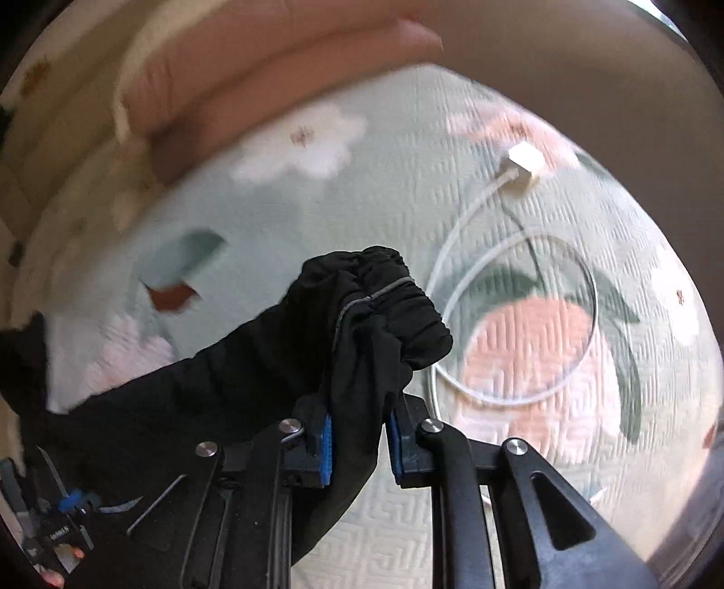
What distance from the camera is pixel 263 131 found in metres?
0.368

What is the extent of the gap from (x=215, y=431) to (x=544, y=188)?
409 millimetres

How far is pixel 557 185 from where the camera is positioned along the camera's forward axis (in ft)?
0.848

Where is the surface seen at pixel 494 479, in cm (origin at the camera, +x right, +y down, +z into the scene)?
(3.9, 5.1, 6.2)

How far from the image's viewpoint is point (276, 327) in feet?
0.563

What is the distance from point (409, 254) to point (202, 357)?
0.195 m

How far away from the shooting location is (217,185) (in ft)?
1.069

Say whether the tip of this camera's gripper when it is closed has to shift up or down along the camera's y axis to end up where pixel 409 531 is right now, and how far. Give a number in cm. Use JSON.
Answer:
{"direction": "down", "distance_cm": 13.2}

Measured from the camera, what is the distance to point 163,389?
178mm

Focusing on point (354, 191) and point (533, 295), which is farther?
point (354, 191)

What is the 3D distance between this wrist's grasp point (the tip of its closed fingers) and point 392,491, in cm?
10.9

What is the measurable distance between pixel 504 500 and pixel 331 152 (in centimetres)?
36.7

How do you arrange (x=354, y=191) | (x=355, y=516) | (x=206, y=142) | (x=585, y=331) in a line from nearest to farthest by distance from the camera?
(x=355, y=516)
(x=585, y=331)
(x=354, y=191)
(x=206, y=142)

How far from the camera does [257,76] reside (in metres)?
0.303

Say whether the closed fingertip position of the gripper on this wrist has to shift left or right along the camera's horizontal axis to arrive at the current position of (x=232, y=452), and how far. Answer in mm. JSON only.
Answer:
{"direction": "left", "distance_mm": 39}

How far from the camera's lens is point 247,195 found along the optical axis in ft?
1.003

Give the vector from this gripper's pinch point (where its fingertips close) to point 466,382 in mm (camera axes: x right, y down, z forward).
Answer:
(78, 23, 63)

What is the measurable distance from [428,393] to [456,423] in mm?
32

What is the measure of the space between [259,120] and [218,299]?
316mm

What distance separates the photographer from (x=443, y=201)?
26.3 cm

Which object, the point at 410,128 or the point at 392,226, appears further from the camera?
the point at 410,128

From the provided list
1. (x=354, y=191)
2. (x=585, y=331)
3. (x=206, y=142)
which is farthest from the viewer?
(x=206, y=142)

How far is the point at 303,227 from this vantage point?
0.891ft

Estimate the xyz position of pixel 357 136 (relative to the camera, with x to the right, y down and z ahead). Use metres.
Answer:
(-0.005, -0.223, 0.326)

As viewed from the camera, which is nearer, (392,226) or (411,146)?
(392,226)

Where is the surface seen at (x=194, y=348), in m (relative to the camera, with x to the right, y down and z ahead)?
(-0.162, 0.044, 0.234)

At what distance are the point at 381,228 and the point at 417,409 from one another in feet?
0.659
